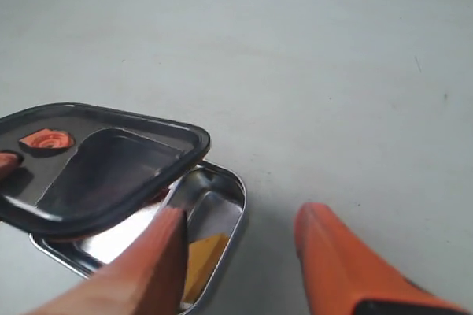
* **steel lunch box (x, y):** 232,195
